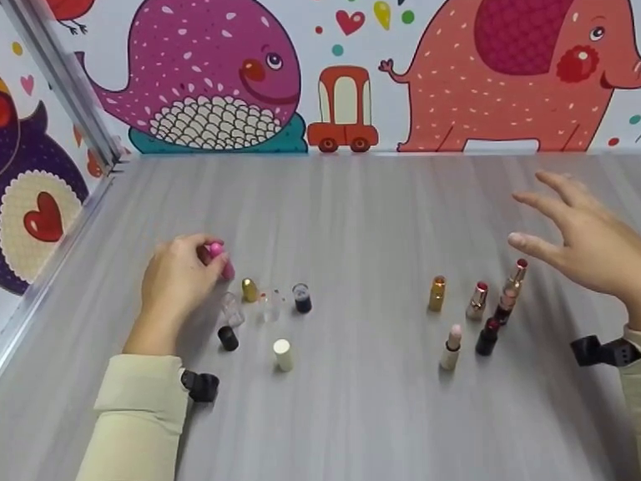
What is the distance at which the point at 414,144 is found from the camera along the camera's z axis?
33.09 inches

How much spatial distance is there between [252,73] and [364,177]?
261mm

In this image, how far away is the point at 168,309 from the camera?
48.6 centimetres

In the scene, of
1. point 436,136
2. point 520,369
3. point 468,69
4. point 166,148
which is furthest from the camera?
point 166,148

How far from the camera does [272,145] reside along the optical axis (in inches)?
34.66

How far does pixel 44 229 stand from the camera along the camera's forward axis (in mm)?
784

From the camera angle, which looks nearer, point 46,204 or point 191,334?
point 191,334

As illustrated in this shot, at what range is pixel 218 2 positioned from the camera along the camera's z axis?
700 millimetres

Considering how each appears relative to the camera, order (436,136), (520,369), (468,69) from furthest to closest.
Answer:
(436,136), (468,69), (520,369)

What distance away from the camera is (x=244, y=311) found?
61.2cm

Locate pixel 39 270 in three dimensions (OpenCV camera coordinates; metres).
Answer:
(-0.461, 0.051, 0.769)

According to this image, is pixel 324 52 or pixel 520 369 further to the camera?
pixel 324 52

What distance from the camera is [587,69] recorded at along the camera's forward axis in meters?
0.693

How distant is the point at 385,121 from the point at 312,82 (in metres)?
0.151

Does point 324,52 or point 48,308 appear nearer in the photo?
point 48,308

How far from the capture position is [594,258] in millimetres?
377

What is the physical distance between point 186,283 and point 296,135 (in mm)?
446

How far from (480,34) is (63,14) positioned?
663 millimetres

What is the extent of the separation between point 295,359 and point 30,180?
536 millimetres

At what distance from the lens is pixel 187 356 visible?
0.578 metres

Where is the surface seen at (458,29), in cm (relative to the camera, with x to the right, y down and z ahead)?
(22.0, -33.3, 68.0)

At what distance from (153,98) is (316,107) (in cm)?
29.8

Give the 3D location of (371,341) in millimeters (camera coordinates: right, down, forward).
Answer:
(68, 131, 560)
